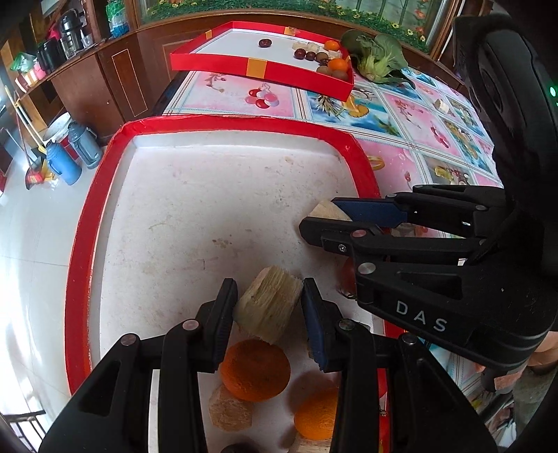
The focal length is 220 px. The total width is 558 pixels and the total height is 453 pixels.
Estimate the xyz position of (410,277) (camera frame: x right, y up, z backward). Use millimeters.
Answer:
(49, -17, -61)

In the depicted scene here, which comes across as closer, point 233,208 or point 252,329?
point 252,329

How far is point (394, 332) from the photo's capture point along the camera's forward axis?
0.365 ft

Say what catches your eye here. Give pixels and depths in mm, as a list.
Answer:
- tan sugarcane stub (230, 409): 80 mm

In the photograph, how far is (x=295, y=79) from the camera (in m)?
0.23

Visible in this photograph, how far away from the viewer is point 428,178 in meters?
0.20

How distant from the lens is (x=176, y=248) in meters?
0.13

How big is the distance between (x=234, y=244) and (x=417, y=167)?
223 mm

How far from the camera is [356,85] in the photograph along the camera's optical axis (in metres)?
0.27

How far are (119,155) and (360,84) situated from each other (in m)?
0.35

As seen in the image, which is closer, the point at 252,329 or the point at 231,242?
the point at 252,329

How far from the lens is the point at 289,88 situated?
9.40 inches

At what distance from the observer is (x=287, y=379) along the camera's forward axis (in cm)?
8.9

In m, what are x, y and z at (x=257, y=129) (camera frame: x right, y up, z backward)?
(-0.009, 0.081, -0.162)

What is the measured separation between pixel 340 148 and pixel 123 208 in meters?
0.19

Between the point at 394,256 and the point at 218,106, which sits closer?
the point at 394,256

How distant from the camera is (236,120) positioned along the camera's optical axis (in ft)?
0.50

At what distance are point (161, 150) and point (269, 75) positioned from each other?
0.571 ft
